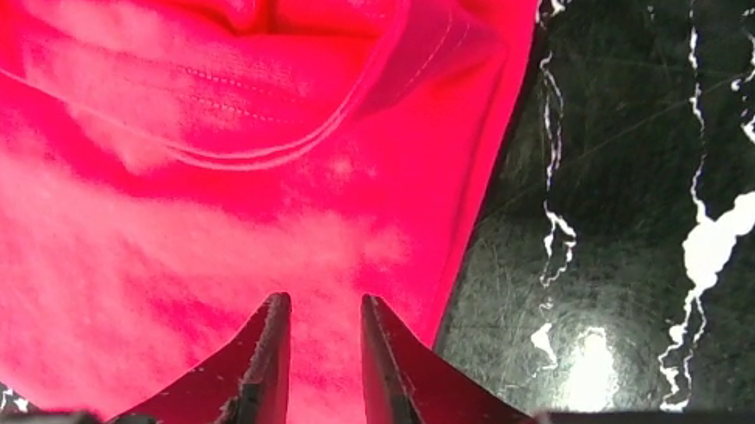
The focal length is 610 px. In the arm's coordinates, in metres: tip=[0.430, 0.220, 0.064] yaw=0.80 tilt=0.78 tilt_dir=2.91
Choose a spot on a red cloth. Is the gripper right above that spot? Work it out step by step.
Red cloth: pixel (240, 67)
Going straight down, the gripper lands at: (381, 269)
Error right in the picture ≈ -0.032 m
Error up in the picture ≈ 0.058 m
Picture right, in the arm's axes = (cos(yaw), sin(yaw)) = (cos(0.80), sin(0.80)) = (0.697, 0.717)
Picture up, in the arm's axes = (-sin(yaw), cos(yaw)) = (-0.717, 0.697)
Move = error right × picture right + error up × picture up = -0.032 × (0.697, 0.717) + 0.058 × (-0.717, 0.697) = (-0.064, 0.017) m
Target = tip + move = (0.430, 0.220) + (-0.064, 0.017) = (0.366, 0.237) m
Distance to move = √((-0.064)² + 0.017²) = 0.066 m
Lined up (within 0.02 m)? 0.066 ≥ 0.02, so no
